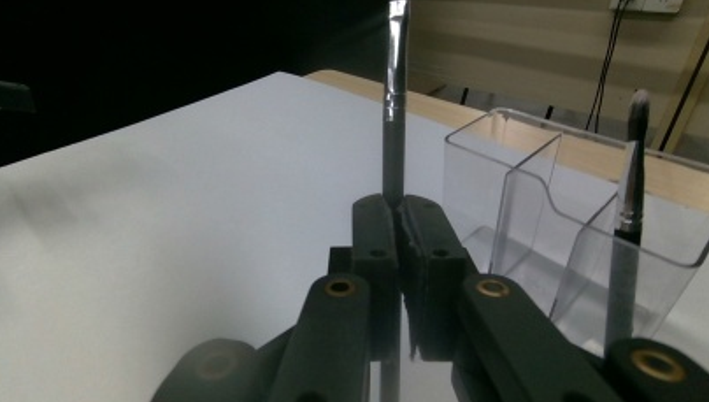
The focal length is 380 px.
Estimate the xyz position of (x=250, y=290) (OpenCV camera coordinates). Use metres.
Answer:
(-0.075, 0.064, 0.274)

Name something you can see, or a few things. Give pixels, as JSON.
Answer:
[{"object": "thin dark brush", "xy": [392, 125]}]

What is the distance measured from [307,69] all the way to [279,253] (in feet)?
3.065

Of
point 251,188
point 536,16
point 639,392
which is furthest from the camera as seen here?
point 536,16

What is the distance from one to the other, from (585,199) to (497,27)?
4.501ft

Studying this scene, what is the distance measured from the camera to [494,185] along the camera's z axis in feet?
0.671

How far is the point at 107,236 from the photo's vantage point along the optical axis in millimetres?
340

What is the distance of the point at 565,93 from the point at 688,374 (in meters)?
1.528

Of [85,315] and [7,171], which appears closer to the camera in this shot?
[85,315]

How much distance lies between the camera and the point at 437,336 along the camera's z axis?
3.07 inches

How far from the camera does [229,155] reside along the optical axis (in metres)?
0.439

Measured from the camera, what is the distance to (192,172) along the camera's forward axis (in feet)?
1.364

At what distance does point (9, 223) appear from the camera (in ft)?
1.216

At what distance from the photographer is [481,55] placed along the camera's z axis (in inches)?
58.47

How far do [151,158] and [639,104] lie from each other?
461 mm

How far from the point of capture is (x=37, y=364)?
24.2 cm

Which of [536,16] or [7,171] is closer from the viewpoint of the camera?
[7,171]

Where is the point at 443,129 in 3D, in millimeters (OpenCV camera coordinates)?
(103, -84, 443)
